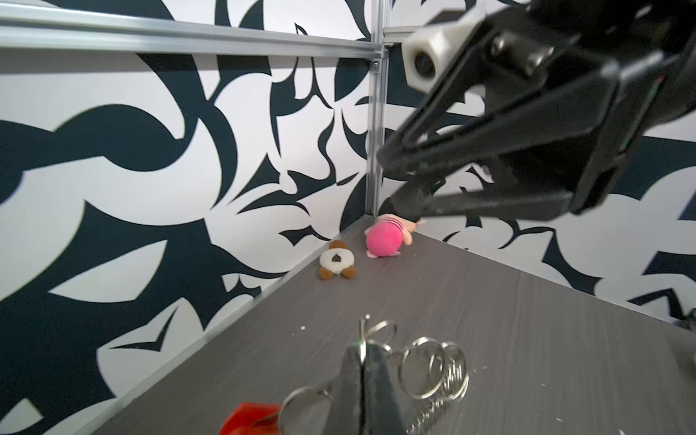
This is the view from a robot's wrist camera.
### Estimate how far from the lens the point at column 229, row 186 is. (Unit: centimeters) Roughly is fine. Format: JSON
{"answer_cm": 45}

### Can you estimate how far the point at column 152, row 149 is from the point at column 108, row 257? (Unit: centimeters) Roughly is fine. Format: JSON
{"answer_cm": 14}

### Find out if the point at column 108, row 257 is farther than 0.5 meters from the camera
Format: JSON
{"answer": false}

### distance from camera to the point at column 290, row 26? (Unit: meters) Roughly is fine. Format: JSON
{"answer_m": 0.45}

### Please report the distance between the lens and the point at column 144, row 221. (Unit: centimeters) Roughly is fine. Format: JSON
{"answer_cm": 37}

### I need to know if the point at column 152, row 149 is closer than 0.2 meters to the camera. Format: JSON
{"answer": false}

